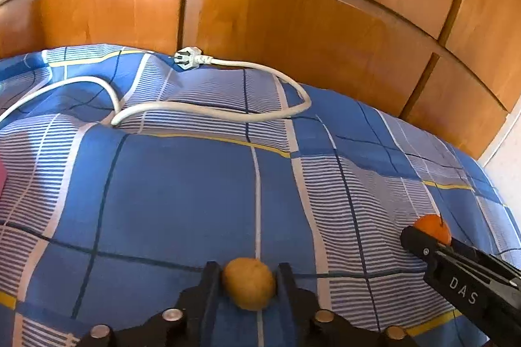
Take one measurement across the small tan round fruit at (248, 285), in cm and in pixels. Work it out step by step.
Physical size ≈ 2.6 cm
Opposite edges: (248, 257), (248, 310)
Size in pixels = 310 − 257 = 53 px
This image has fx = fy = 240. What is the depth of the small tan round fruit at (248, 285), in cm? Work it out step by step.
Depth = focal length × physical size ÷ size in pixels = 240 × 2.6 ÷ 53 = 11.8 cm
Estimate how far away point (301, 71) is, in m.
0.301
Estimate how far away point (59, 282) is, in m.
0.099
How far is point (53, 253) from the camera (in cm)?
10.7
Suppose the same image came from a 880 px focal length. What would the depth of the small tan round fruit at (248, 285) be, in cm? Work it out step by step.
Depth = focal length × physical size ÷ size in pixels = 880 × 2.6 ÷ 53 = 43.2 cm
